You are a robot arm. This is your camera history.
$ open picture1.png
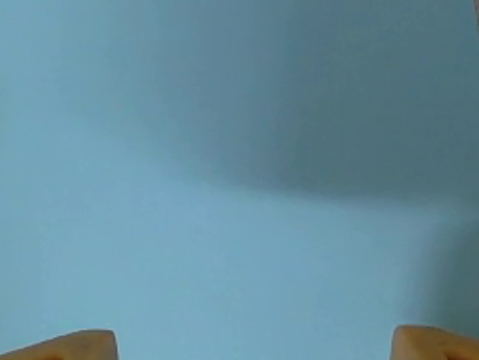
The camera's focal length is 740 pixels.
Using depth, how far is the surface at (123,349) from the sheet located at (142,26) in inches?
2.8 inches
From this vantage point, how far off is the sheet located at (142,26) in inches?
4.4 inches
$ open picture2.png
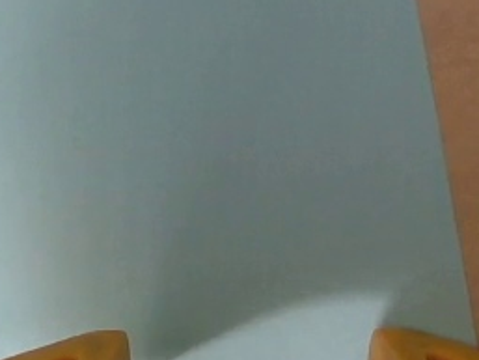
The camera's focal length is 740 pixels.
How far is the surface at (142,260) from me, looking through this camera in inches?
4.8 inches
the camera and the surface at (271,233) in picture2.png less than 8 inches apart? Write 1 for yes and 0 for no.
1
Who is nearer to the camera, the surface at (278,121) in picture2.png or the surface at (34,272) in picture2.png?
the surface at (278,121) in picture2.png
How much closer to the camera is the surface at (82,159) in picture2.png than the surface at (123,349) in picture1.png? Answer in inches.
1.2 inches
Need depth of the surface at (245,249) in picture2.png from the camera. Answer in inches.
4.0 inches
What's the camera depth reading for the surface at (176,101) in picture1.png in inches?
4.5 inches
